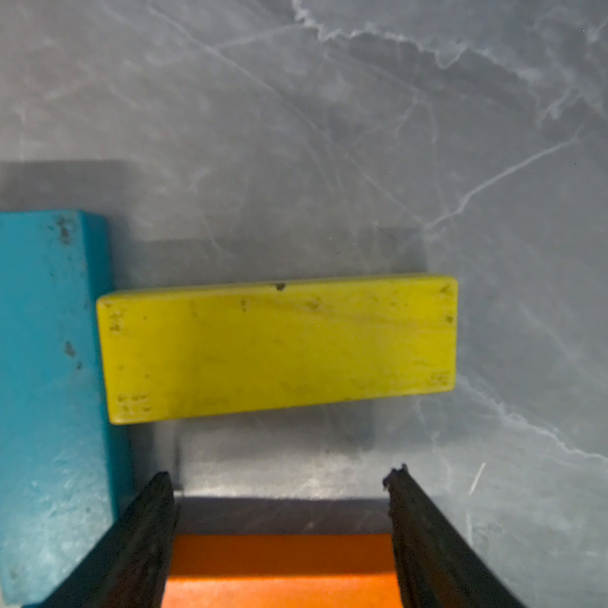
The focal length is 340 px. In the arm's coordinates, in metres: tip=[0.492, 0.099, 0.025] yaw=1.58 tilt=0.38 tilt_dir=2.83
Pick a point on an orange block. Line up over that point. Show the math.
Orange block: pixel (280, 573)
Spot straight below the gripper: (280, 467)
Error right in the picture ≈ -0.001 m
Error up in the picture ≈ -0.023 m
Picture right, in the arm's axes = (cos(yaw), sin(yaw)) = (cos(1.58), sin(1.58)) = (-0.009, 1.000)
Picture up, in the arm's axes = (-sin(yaw), cos(yaw)) = (-1.000, -0.009)
Move = error right × picture right + error up × picture up = -0.001 × (-0.009, 1.000) + (-0.023) × (-1.000, -0.009) = (0.023, -0.001) m
New position = tip + move = (0.492, 0.099) + (0.023, -0.001) = (0.515, 0.098) m
Distance to move = √(0.023² + (-0.001)²) = 0.023 m
Lined up to begin with (within 0.02 m)? 0.023 ≥ 0.02, so no
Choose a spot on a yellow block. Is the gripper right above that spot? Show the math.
Yellow block: pixel (278, 347)
Spot straight below the gripper: (280, 467)
Error right in the picture ≈ -0.003 m
Error up in the picture ≈ 0.039 m
Picture right, in the arm's axes = (cos(yaw), sin(yaw)) = (cos(1.58), sin(1.58)) = (-0.009, 1.000)
Picture up, in the arm's axes = (-sin(yaw), cos(yaw)) = (-1.000, -0.009)
Move = error right × picture right + error up × picture up = -0.003 × (-0.009, 1.000) + 0.039 × (-1.000, -0.009) = (-0.039, -0.003) m
New position = tip + move = (0.492, 0.099) + (-0.039, -0.003) = (0.453, 0.096) m
Distance to move = √((-0.039)² + (-0.003)²) = 0.039 m
Lined up (within 0.02 m)? 0.039 ≥ 0.02, so no
